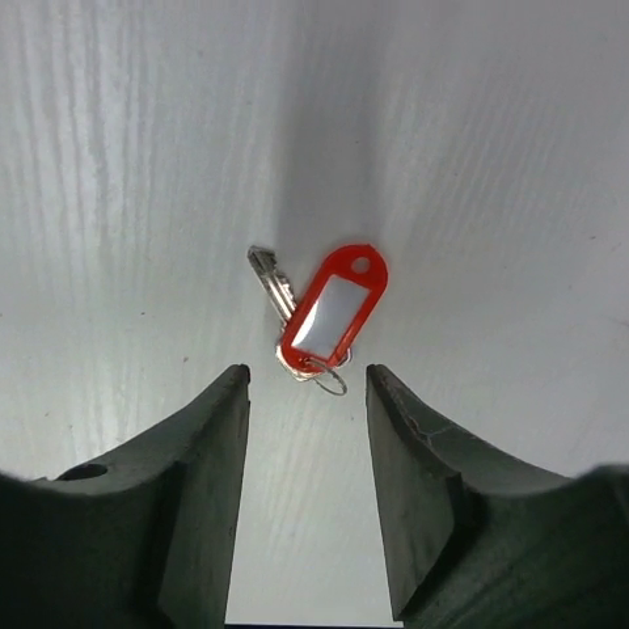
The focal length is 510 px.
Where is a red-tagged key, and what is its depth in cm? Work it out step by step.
Location: (345, 291)
Edges: (306, 291), (362, 325)
Apparent size = √((362 − 306)² + (325 − 291)²) = 66 px
True size ≈ 2.2 cm
Depth = focal length × true size / apparent size = 510 × 2.2 / 66 = 17.0 cm
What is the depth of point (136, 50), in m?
0.124
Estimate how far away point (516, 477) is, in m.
0.070
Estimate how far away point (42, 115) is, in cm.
13.1
